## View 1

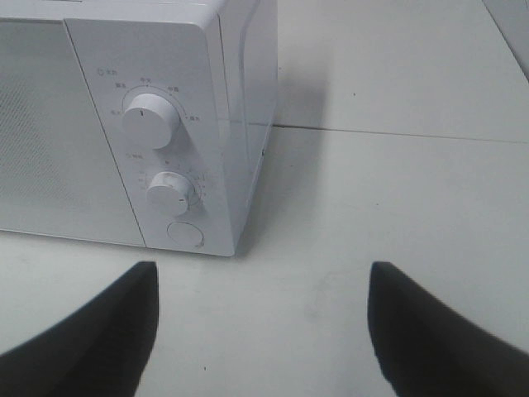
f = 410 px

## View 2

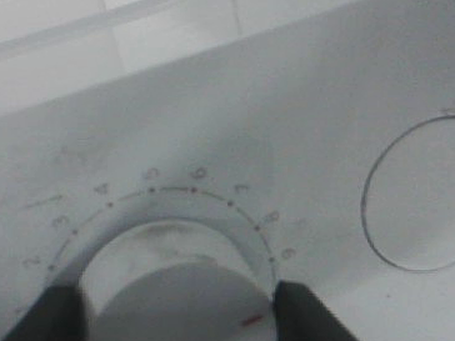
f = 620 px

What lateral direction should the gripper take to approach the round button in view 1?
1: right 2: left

2

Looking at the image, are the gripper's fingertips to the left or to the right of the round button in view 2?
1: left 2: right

1

